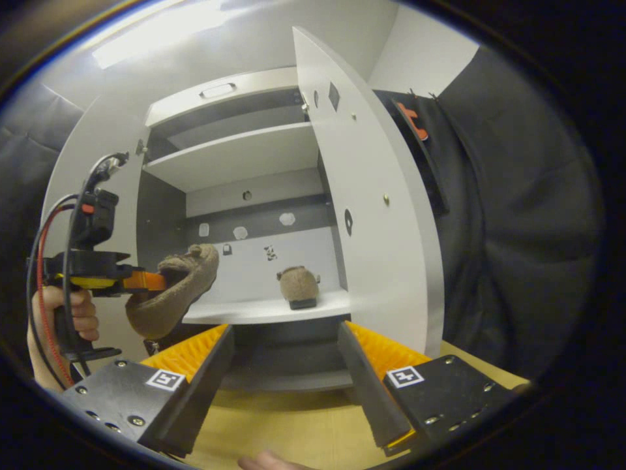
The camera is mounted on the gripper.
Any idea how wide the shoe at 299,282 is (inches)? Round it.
3 inches
